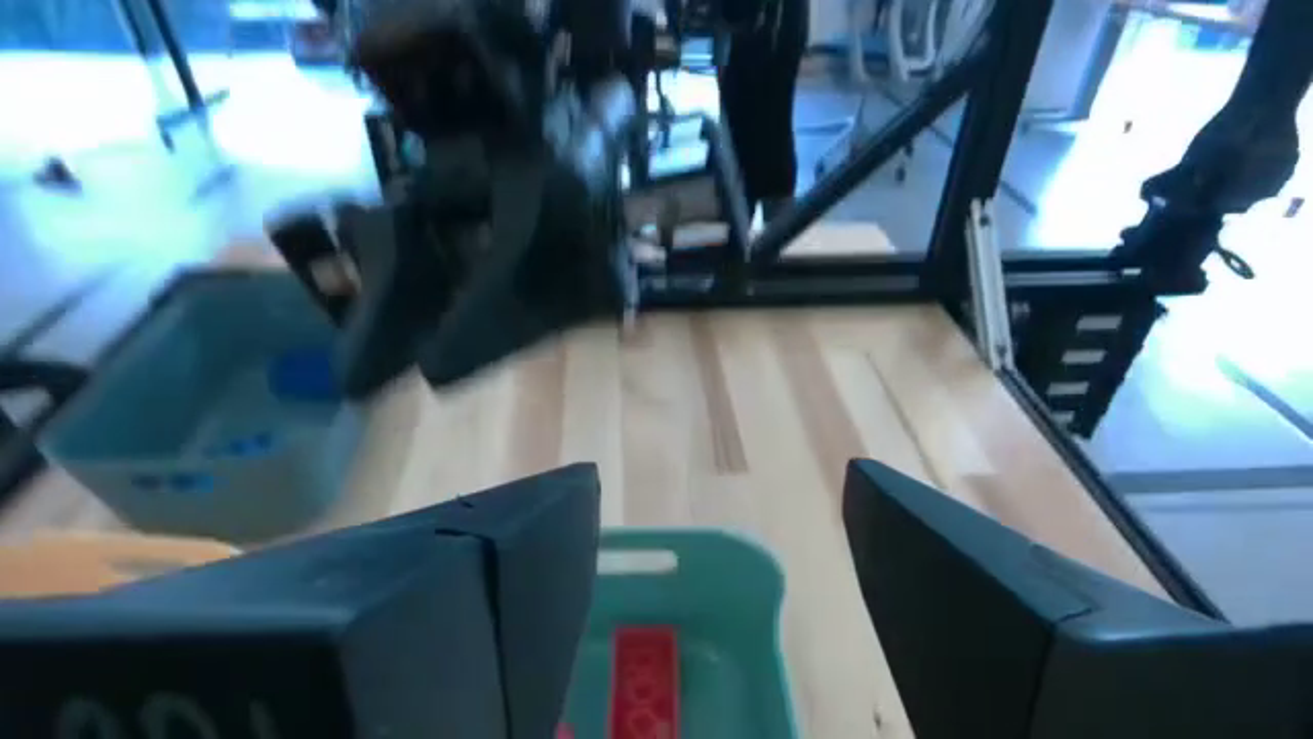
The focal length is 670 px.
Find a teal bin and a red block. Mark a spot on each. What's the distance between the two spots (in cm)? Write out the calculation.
Teal bin: at (686, 577), depth ~ 33.6 cm
Red block: at (645, 684), depth ~ 32.0 cm
Offset in the image plane ~ 5.1 cm
Depth offset = 33.6 - 32.0 = 1.6 cm
Distance = sqrt(offset in the image plane**2 + depth offset**2) = sqrt(5.1**2 + 1.6**2) = 5.3 cm
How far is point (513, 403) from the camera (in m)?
0.530
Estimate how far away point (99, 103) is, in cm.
361.1
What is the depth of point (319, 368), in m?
0.522
